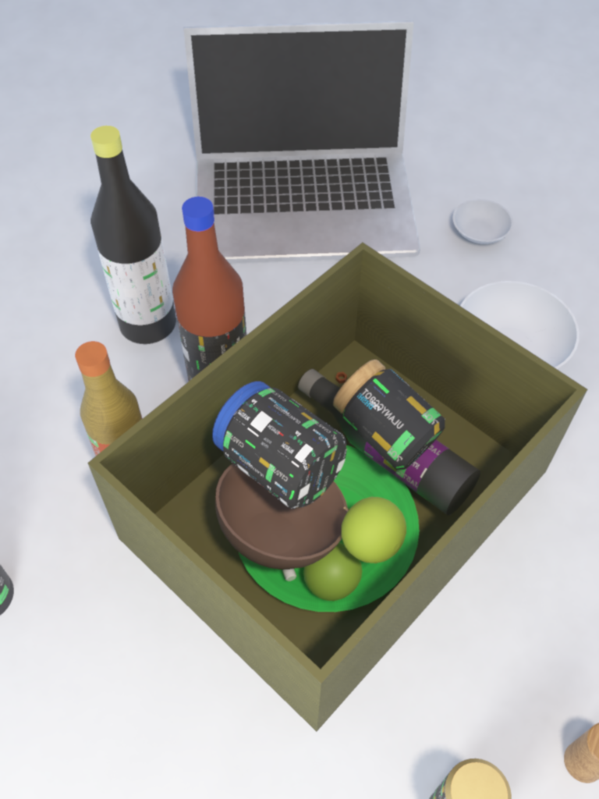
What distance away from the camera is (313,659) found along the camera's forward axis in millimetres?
854

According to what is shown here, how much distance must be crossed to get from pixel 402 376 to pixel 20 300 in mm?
524

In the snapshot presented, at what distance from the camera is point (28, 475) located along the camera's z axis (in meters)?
0.976

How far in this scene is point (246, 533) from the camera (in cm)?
85.4

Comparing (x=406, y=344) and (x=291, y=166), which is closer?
(x=406, y=344)

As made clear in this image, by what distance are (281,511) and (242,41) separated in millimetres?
674

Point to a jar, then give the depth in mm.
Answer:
(388, 414), 839 mm

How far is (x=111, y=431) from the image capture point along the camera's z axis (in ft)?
2.780

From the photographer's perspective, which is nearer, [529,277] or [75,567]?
[75,567]

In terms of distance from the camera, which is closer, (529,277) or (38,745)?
(38,745)

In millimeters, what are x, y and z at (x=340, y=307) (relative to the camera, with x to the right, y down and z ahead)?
(49, -110, 995)

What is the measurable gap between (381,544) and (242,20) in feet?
3.627

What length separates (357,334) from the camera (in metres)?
1.074

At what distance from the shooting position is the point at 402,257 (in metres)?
1.175

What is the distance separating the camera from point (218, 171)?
1.256 metres

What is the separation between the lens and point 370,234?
3.885 ft

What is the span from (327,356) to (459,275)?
0.806 feet

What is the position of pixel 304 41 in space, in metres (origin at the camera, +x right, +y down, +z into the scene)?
(0.007, -0.498, 1.161)
